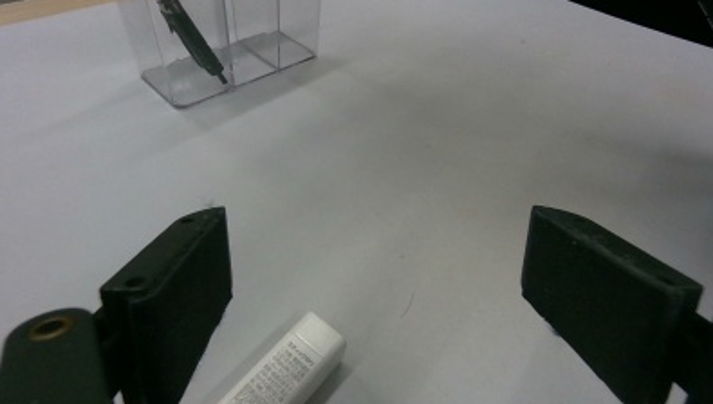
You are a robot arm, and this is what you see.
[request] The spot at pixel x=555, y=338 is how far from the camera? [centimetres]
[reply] ~18.0 centimetres.
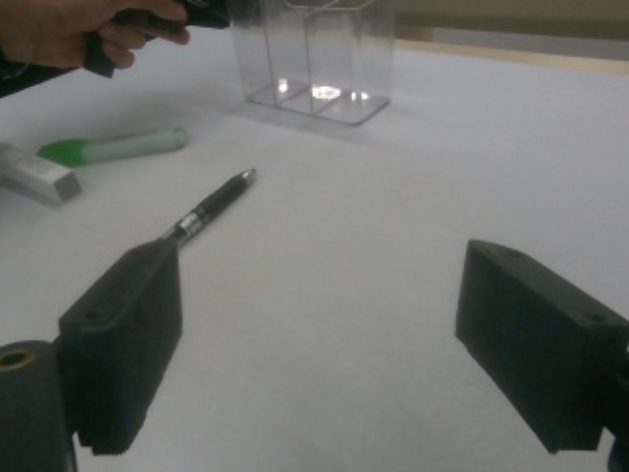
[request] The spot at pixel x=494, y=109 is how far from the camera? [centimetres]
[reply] ~35.1 centimetres.
